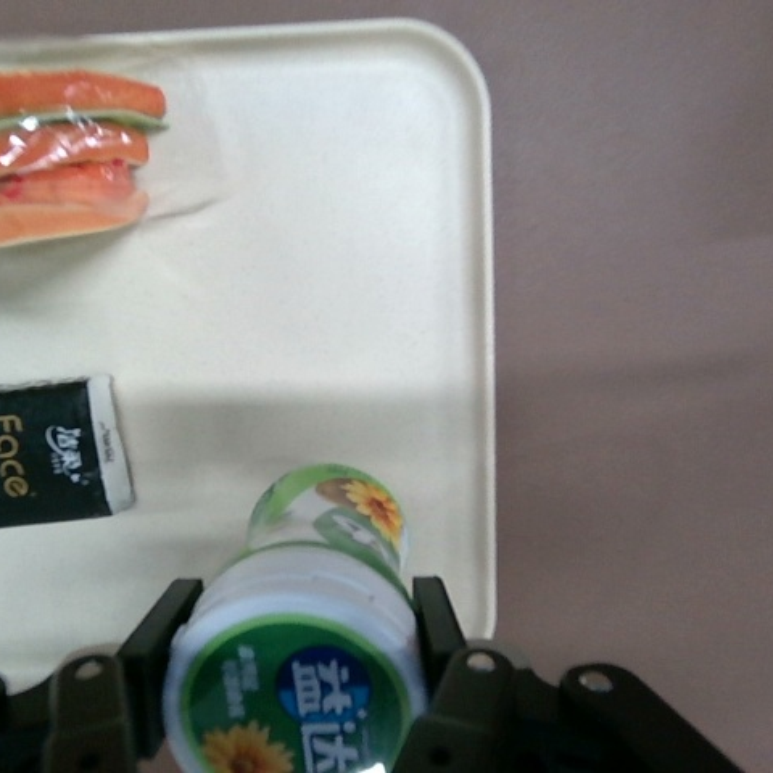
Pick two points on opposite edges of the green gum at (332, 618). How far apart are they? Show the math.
True size ~ 4.4 cm
Edges: (189, 618), (414, 618)
Apparent size = 414 - 189 = 225 px
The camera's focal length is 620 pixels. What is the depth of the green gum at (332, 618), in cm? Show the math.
Depth = focal length * true size / apparent size = 620 * 4.4 / 225 = 12.1 cm
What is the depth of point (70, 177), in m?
0.200
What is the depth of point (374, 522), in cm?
16.6
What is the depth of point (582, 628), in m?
0.274
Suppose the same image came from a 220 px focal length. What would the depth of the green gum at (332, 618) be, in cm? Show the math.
Depth = focal length * true size / apparent size = 220 * 4.4 / 225 = 4.3 cm
